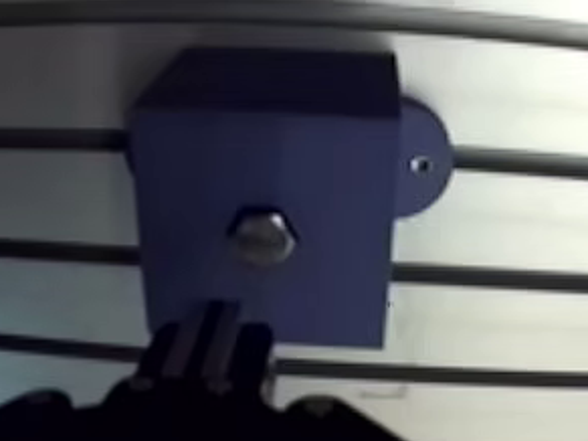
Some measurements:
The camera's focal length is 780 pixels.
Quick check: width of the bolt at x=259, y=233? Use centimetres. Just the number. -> 1.8
